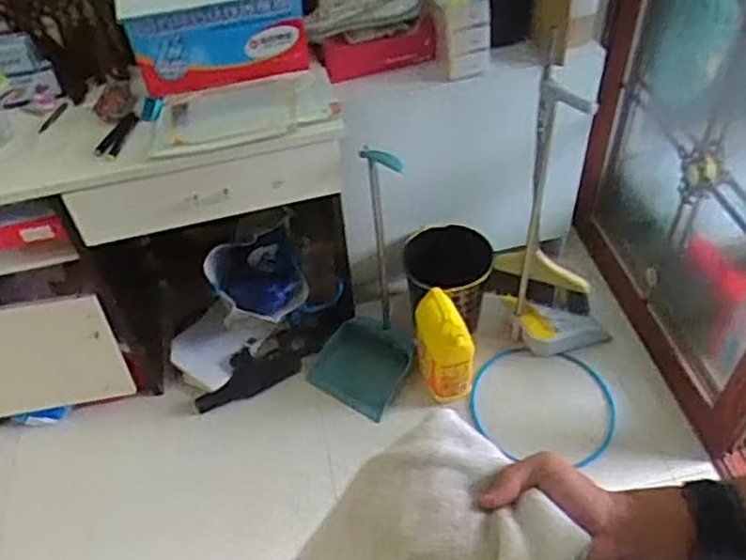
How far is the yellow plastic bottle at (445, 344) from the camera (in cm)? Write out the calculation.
Edges: (437, 287), (453, 401)
True size ≈ 27.0 cm
Size in the image = √((453 - 437)² + (401 - 287)²) = 115 px
Focal length ≈ 680 px
Distance from the camera = focal length · true size / size in the image = 680 · 27.0 / 115 = 159.7 cm
